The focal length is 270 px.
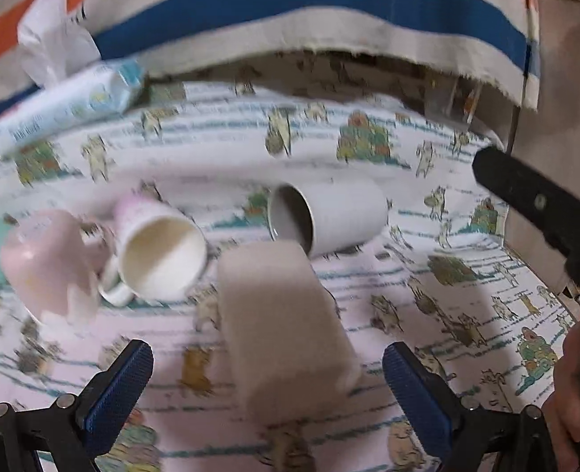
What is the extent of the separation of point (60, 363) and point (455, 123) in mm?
522

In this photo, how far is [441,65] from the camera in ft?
0.853

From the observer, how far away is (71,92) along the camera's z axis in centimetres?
18.5

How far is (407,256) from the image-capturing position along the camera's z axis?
31.9 cm

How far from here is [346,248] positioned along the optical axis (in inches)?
12.16

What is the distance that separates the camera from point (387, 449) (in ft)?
0.413

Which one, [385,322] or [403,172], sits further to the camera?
[403,172]

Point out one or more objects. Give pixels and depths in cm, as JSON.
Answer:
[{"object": "pink cup", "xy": [45, 264], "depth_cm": 13.9}, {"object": "cream mug", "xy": [160, 256], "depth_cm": 26.0}, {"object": "cat-print tablecloth", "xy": [423, 278], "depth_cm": 27.8}, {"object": "beige cup", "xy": [281, 318], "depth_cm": 14.6}]

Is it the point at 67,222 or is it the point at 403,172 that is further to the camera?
the point at 403,172

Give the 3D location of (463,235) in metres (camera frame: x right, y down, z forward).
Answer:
(0.302, -0.008, 0.407)

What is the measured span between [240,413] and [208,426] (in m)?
0.023

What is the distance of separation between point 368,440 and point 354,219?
0.194 meters

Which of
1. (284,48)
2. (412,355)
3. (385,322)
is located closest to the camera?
(412,355)

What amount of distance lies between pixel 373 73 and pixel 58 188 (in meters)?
0.506

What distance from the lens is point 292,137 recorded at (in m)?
0.275

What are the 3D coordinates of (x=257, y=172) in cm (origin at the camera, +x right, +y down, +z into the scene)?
(-3.3, -6.8, 28.7)

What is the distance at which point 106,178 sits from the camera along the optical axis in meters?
0.240

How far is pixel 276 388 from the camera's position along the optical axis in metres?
0.120
